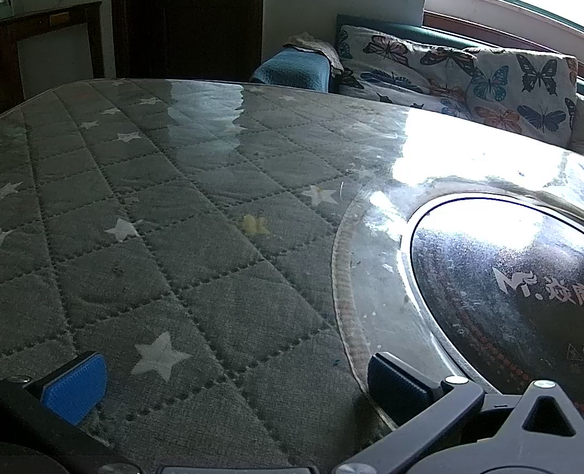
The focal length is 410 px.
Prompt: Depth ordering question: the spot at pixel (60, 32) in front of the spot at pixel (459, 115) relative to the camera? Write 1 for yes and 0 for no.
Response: 0

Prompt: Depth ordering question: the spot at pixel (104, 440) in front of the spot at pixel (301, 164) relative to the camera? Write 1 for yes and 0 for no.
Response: 1

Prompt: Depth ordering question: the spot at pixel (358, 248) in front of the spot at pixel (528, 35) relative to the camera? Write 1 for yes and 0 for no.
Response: 1

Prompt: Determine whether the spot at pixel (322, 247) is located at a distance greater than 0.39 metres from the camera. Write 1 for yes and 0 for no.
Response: 0

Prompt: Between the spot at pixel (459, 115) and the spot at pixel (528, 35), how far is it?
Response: ~1.263 metres.

